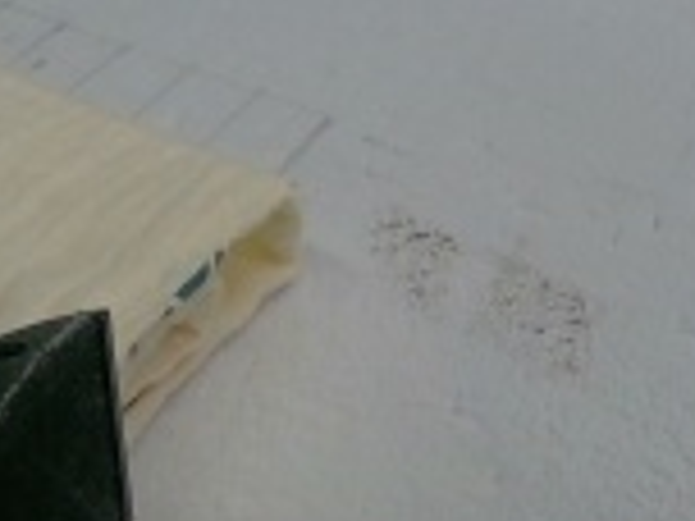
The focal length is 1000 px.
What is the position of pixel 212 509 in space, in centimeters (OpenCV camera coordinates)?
(-2.1, 4.0, 16.0)

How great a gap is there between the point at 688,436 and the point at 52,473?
0.12 meters

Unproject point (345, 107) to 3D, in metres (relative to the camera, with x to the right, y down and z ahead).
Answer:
(0.000, -0.035, 0.233)

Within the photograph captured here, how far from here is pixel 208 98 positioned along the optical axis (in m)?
0.24

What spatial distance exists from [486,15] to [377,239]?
0.09m

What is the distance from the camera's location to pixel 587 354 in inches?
7.12

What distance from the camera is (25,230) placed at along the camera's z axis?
7.12 inches

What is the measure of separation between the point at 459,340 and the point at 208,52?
0.353 ft

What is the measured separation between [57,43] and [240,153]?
0.210ft

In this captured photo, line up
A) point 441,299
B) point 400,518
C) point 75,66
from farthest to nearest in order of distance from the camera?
point 75,66
point 441,299
point 400,518

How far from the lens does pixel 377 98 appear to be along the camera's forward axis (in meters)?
0.24

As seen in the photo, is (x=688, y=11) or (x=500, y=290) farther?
(x=688, y=11)

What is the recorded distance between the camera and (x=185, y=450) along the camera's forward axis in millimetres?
168

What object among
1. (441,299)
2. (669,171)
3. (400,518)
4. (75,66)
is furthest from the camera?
(75,66)

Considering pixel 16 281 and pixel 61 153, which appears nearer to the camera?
pixel 16 281

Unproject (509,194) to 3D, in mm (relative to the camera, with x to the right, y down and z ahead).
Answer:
(35, -14, 211)

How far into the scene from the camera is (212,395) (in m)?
0.18

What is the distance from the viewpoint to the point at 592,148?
22.2 centimetres

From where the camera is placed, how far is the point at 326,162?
0.722 feet

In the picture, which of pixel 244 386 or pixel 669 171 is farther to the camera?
pixel 669 171

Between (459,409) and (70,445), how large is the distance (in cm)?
9.5

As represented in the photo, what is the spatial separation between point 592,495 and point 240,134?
11.5 cm

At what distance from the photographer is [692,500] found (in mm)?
158
